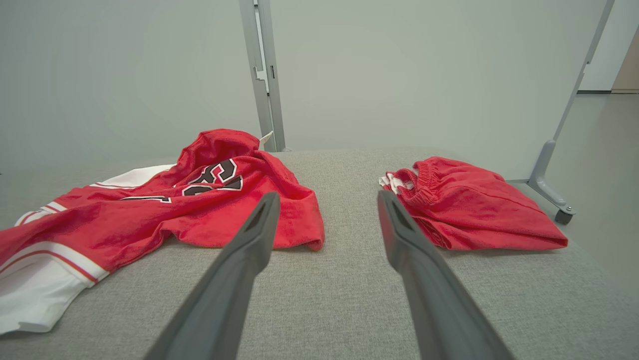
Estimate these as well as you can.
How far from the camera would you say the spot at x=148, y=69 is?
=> 69.2 cm from the camera.
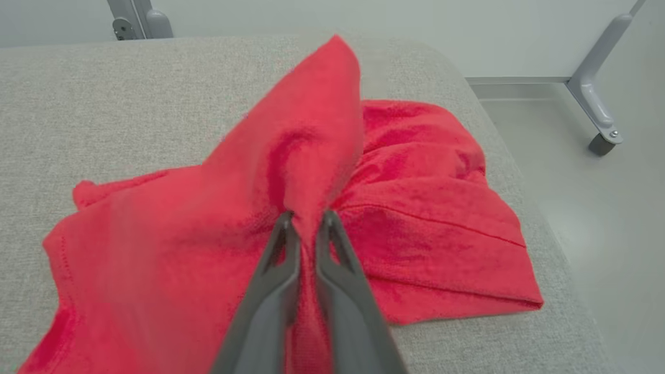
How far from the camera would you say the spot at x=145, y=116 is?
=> 29.2 cm from the camera.
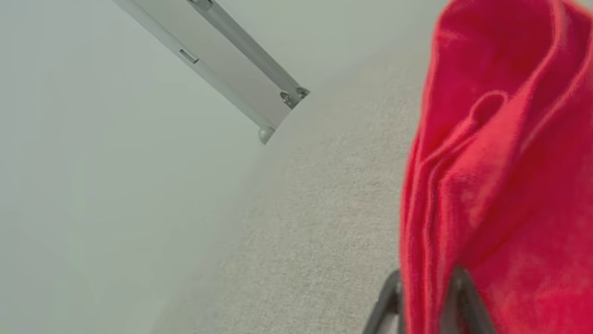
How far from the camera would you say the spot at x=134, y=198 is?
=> 97.8 cm from the camera.
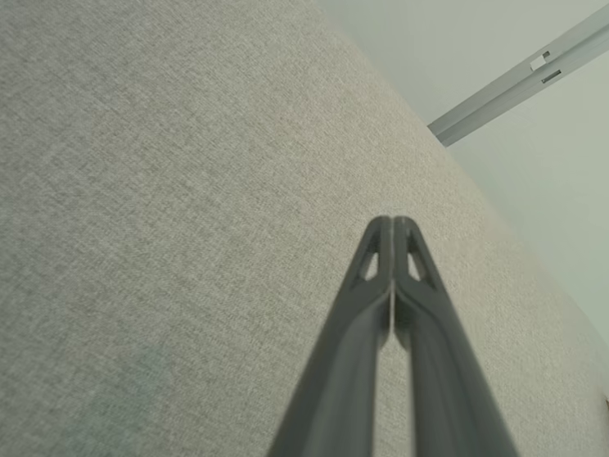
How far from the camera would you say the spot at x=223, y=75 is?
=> 23.5 cm from the camera.
